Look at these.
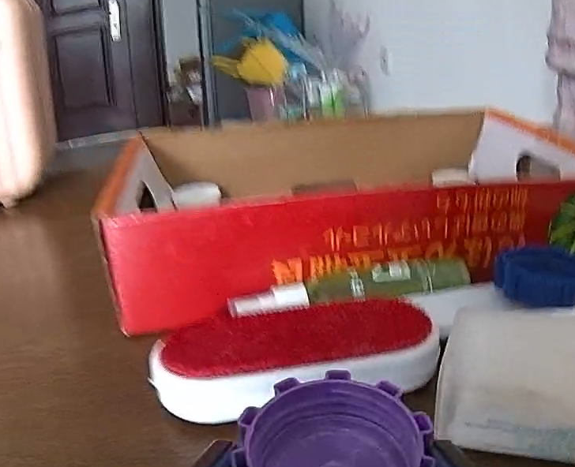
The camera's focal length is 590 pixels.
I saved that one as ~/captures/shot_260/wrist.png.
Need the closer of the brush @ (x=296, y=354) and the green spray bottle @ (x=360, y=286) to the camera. brush
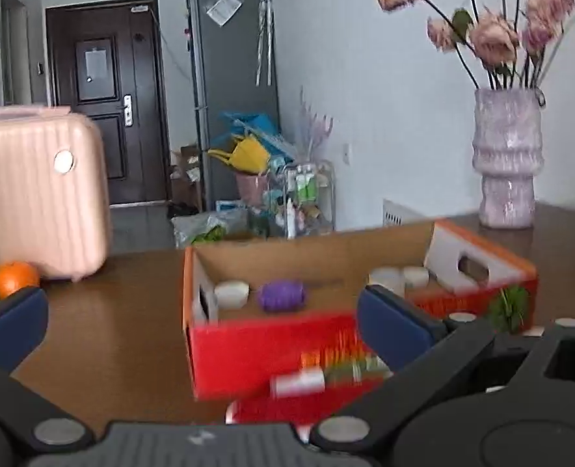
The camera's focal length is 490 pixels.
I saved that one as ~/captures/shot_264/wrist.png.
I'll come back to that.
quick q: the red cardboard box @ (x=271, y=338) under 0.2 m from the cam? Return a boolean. False
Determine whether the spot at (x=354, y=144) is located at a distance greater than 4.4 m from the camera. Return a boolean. False
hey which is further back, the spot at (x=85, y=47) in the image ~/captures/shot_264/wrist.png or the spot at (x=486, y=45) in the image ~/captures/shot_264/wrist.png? spot at (x=85, y=47) in the image ~/captures/shot_264/wrist.png
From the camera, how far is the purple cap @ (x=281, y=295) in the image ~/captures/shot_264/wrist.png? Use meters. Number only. 0.549
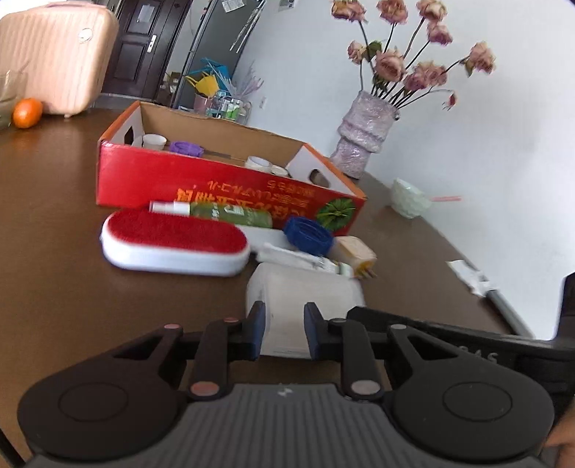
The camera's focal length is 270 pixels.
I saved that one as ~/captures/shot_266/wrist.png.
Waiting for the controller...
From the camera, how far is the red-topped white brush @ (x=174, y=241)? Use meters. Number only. 0.207
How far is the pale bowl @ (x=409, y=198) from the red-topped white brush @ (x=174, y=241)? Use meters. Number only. 0.585
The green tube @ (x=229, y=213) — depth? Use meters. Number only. 0.273
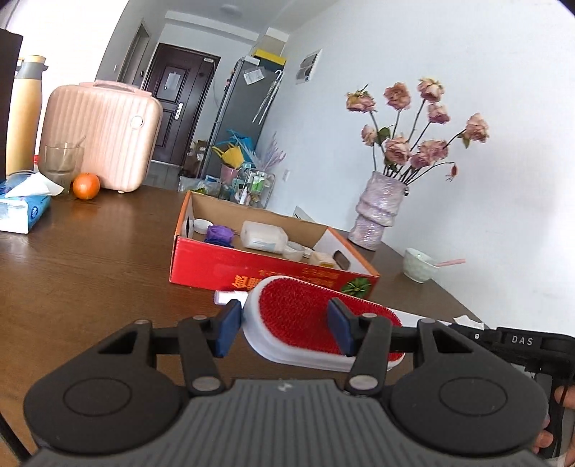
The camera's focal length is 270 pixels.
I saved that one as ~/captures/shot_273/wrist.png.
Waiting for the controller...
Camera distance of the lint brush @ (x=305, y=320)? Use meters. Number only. 0.135
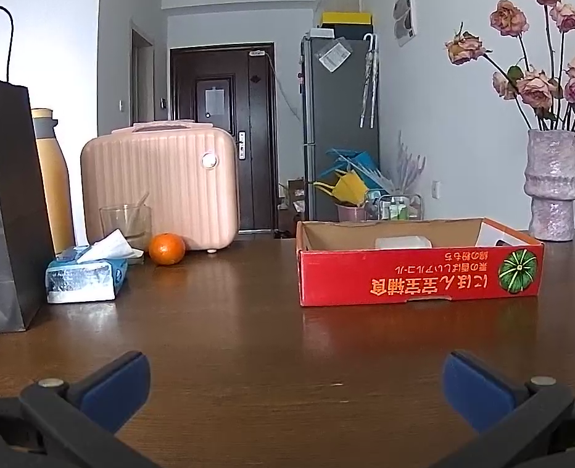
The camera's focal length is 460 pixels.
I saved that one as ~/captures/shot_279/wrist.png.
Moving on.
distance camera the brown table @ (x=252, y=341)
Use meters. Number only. 0.469
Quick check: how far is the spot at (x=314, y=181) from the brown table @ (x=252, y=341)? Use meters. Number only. 3.044
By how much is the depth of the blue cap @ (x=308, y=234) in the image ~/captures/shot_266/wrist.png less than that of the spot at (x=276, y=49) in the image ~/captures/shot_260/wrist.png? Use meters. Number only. 2.447
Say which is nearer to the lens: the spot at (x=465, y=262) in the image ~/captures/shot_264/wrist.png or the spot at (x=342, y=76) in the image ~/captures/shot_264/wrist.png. spot at (x=465, y=262) in the image ~/captures/shot_264/wrist.png
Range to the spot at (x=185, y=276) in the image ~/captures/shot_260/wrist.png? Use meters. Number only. 0.314
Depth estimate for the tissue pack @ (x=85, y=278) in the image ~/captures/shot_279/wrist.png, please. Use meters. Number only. 0.596
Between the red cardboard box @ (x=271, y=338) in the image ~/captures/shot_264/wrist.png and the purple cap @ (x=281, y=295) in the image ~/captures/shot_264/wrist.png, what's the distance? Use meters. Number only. 0.170
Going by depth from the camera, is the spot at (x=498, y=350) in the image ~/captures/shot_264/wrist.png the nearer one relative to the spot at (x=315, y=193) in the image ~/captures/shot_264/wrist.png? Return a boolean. True
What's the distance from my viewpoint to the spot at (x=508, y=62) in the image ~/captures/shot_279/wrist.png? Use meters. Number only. 1.409
